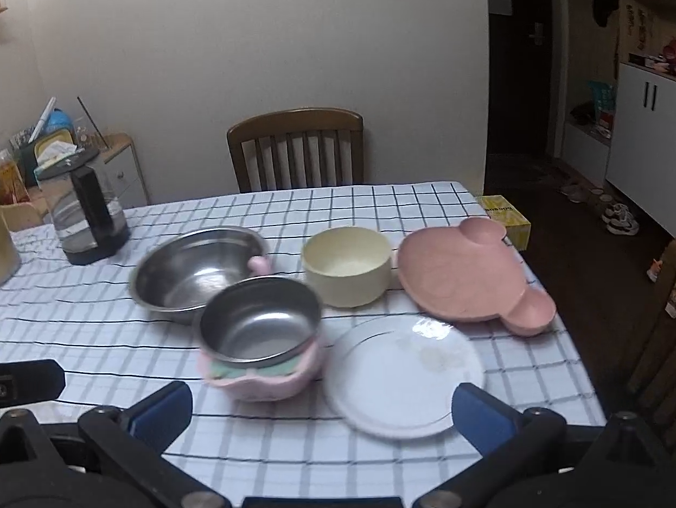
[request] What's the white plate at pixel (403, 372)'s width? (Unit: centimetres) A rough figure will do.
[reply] My estimate is 16cm.
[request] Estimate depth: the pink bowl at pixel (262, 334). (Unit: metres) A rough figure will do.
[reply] That's 0.41m.
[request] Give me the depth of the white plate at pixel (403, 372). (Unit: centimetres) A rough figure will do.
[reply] Roughly 39cm from the viewpoint.
